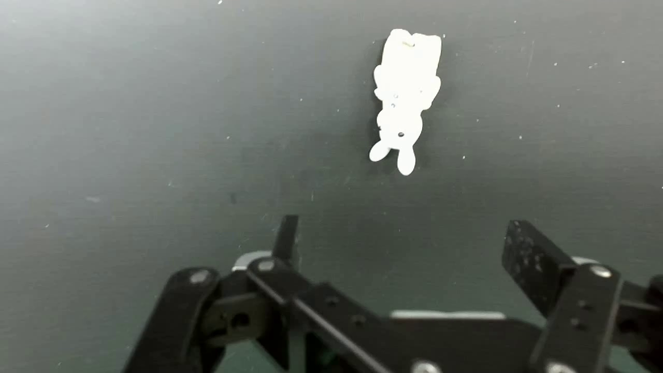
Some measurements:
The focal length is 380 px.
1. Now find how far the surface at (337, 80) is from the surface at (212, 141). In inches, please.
4.3 inches
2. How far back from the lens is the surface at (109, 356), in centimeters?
39.4 centimeters
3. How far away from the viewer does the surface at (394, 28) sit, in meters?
0.271 meters
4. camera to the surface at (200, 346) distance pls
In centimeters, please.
9.6 centimeters
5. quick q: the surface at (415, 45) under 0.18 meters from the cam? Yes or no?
no
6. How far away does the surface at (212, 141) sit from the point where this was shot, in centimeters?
30.2 centimeters
